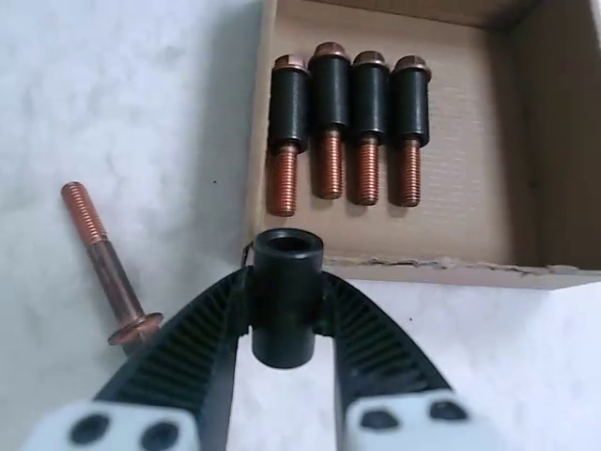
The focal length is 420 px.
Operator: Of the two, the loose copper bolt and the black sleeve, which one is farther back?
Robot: loose copper bolt
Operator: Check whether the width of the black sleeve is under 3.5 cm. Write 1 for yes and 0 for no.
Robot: 1
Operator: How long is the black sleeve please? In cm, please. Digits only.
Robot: 4.3
